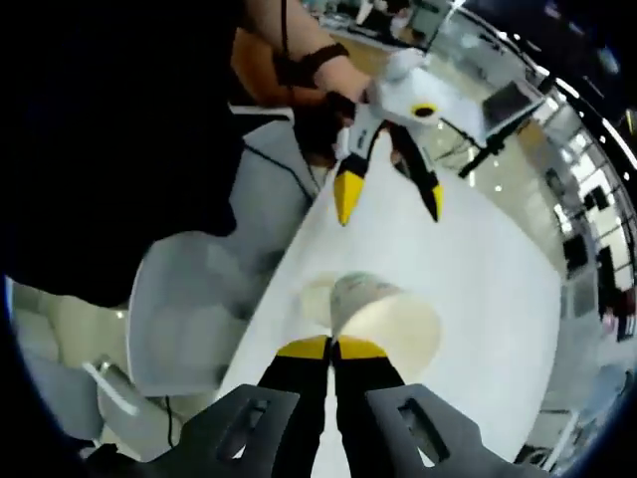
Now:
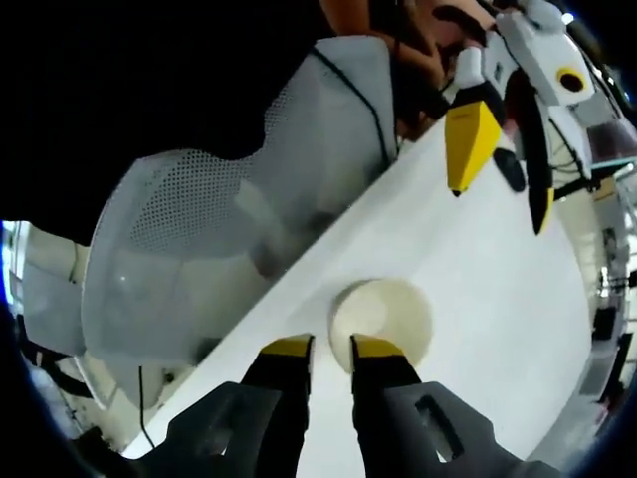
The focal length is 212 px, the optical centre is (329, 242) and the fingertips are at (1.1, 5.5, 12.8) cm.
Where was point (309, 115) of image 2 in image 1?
[248, 189]
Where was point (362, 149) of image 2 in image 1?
[290, 200]
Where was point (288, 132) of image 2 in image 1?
[237, 206]
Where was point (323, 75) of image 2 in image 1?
[253, 159]
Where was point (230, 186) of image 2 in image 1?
[204, 252]
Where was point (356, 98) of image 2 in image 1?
[278, 168]
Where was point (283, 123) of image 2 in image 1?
[236, 199]
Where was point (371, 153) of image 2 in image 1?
[297, 200]
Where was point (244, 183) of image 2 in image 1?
[210, 246]
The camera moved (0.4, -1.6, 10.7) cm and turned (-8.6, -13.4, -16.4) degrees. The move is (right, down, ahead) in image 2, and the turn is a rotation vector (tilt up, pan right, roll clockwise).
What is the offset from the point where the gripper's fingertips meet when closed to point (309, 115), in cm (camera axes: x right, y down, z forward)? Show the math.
Same point in image 1: (248, 189)
Lens distortion: too large to triangulate
Depth ≈ 16.7 cm
Right of the camera ≈ -1.8 cm
Down from the camera ≈ -11.6 cm
Offset = (right, down, depth) - fingertips = (-1.8, -11.6, 16.7) - (1.1, 5.5, 12.8) = (-2.9, -17.1, 3.9) cm
Between the fingers? no
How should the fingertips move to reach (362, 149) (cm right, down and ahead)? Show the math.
Same point in image 1: (290, 200)
Lens distortion: too large to triangulate
Depth ≈ 23.4 cm
Right of the camera ≈ 4.0 cm
Down from the camera ≈ -11.1 cm
Offset = (right, down, depth) - fingertips = (4.0, -11.1, 23.4) - (1.1, 5.5, 12.8) = (2.9, -16.6, 10.6) cm
Between the fingers? no
